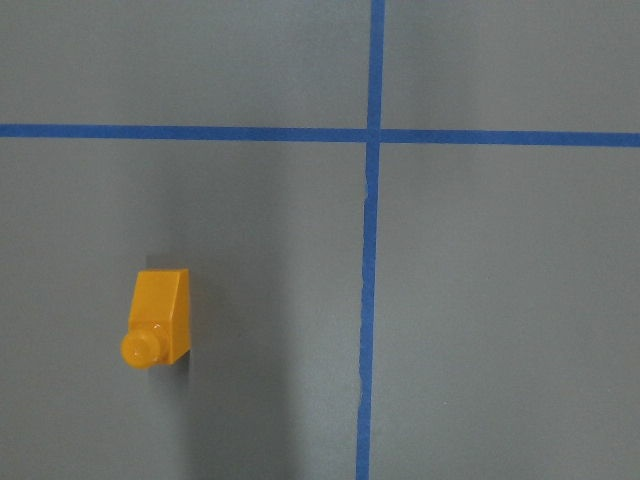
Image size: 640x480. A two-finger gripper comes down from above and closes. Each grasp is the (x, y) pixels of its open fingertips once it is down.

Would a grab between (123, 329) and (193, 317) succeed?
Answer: Yes

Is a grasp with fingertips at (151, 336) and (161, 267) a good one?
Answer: No

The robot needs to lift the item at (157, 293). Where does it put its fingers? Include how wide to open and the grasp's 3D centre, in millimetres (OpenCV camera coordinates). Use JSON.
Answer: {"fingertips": [[120, 315], [193, 316]], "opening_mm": 53, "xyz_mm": [-117, 55, 328]}

